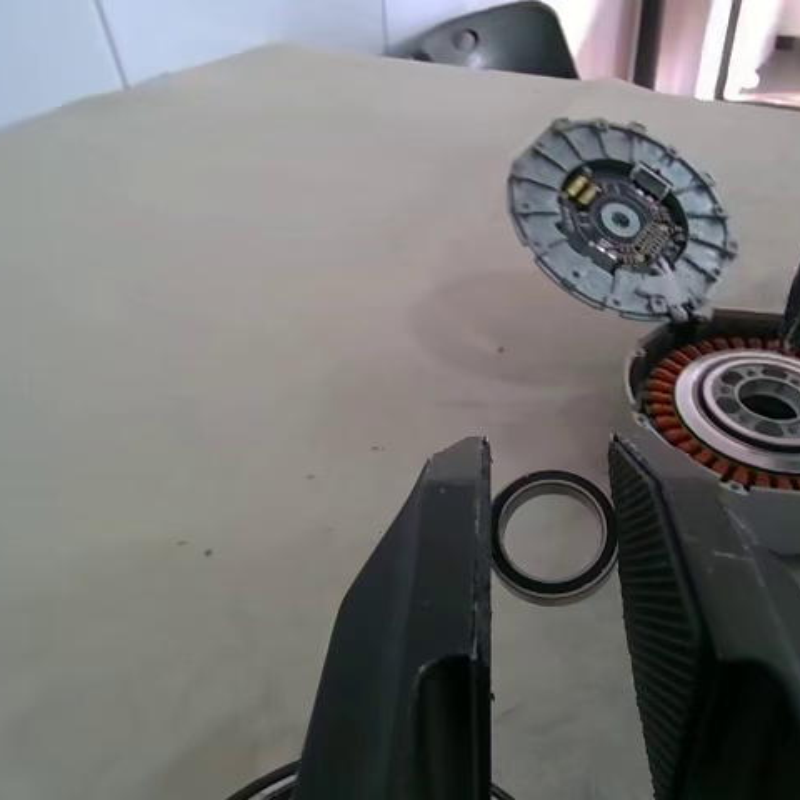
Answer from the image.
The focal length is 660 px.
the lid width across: 71 mm
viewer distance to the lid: 207 mm
